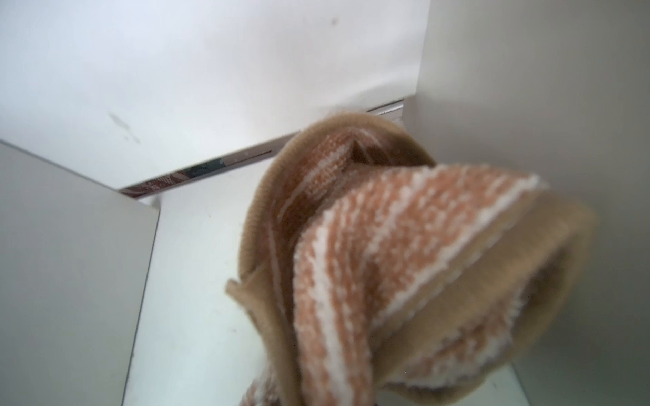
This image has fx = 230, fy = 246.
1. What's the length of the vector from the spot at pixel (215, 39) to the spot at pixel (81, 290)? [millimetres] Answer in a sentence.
Measured in 3D, the distance from the spot at pixel (215, 39) to the spot at pixel (81, 290) is 122 millimetres.
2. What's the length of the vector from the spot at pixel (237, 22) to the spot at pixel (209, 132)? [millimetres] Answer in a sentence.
Measured in 3D, the distance from the spot at pixel (237, 22) to the spot at pixel (209, 132) is 50 millimetres.
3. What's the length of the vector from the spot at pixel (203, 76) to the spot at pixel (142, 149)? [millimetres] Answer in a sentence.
Measured in 3D, the distance from the spot at pixel (203, 76) to the spot at pixel (142, 149) is 54 millimetres.
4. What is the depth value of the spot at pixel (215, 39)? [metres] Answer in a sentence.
Measured from the camera, the spot at pixel (215, 39) is 0.075 metres away.
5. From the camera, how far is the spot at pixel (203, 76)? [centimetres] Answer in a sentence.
Along the camera's viewing axis, the spot at pixel (203, 76) is 8.5 centimetres out.
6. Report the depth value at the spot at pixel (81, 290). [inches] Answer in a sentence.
The range from the camera to the spot at pixel (81, 290) is 4.3 inches.
